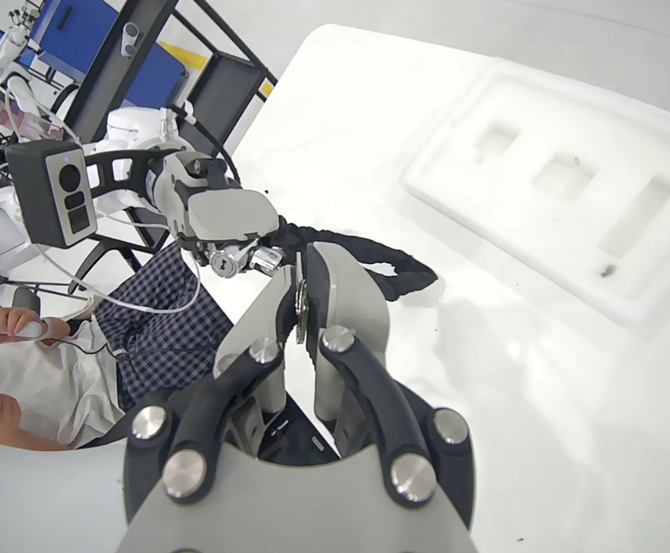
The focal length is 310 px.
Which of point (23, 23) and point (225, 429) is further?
point (23, 23)

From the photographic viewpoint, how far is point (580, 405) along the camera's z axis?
0.337 metres

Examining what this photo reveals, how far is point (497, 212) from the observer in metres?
0.378

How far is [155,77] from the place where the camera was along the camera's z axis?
67.86 inches

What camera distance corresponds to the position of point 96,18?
1.378m

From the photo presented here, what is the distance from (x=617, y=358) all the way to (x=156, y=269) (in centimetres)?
93.7

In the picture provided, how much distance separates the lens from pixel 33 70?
275.2cm

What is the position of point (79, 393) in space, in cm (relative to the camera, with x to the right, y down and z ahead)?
(-62.4, 28.6, 67.9)

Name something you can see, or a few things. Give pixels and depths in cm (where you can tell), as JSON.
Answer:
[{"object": "keyhole", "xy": [223, 266], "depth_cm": 20.5}, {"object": "black fabric-covered cable", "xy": [399, 266]}]

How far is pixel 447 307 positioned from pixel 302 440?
615 millimetres

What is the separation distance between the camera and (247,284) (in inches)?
22.73

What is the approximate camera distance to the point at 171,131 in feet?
0.925

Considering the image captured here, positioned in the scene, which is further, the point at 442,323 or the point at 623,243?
the point at 442,323

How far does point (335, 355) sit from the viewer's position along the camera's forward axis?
0.081 meters

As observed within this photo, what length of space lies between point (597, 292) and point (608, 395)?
0.113 meters

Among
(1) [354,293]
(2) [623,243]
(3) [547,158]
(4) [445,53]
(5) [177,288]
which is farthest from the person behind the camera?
(5) [177,288]

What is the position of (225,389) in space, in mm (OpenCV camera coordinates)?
(-27, 28, 72)

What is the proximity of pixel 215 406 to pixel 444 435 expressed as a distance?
5.3 centimetres
